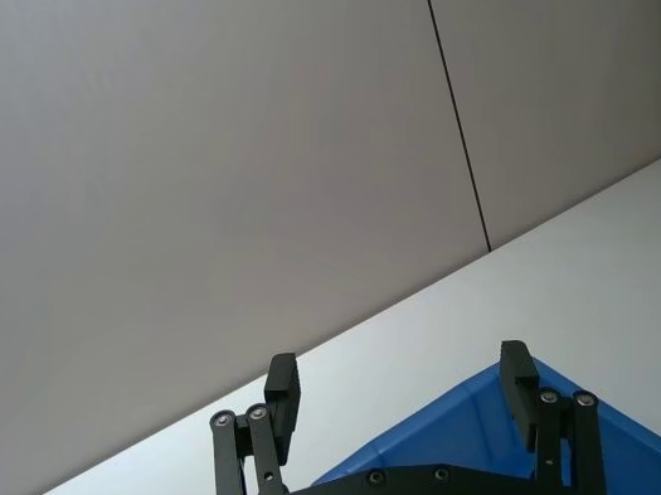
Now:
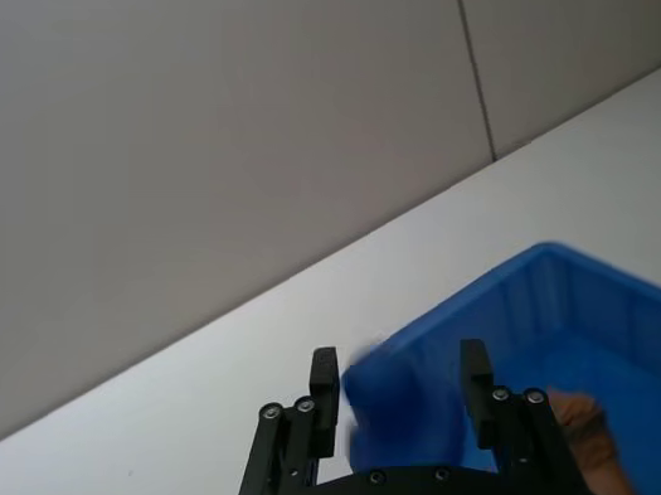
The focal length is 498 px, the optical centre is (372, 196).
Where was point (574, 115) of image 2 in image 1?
[570, 206]
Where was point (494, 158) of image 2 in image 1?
[489, 247]
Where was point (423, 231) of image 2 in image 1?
[413, 323]
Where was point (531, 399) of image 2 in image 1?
on the gripper
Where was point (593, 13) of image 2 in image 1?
[586, 110]
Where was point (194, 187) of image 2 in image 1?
[189, 276]
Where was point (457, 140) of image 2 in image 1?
[451, 231]
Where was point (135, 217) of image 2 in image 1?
[129, 304]
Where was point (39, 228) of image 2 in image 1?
[36, 315]
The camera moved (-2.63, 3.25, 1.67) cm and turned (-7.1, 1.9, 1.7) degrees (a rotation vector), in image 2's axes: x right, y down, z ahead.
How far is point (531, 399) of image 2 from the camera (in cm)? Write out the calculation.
Same point in image 1: it moves with the camera, so can't triangulate
Depth by eye ≈ 15.1 cm
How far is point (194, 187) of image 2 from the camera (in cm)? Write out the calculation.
Same point in image 1: (189, 276)
Lens distortion: small
Corrected for the turn = (189, 276) rotated by (7.1, -1.9, -1.7) degrees = (174, 220)
Parallax in y = 220 − 187 = 33 px
Pixels from centre = 220 − 196 = 24 px
Depth = (focal length × move down − pixels from centre × move ahead) ÷ parallax = (498 × 3.25 − 24 × 1.67) ÷ 33 = (1618.5 − 40.08) ÷ 33 = 1578.42 ÷ 33 = 47.8 cm
